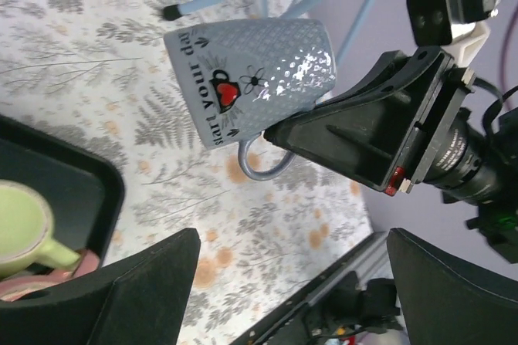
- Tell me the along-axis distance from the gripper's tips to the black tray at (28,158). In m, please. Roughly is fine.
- About 0.15 meters.
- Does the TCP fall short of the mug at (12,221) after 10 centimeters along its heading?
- no
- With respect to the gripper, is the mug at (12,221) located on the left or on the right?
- I'd say left.
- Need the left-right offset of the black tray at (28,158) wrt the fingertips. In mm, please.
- It's 271 millimeters to the left.
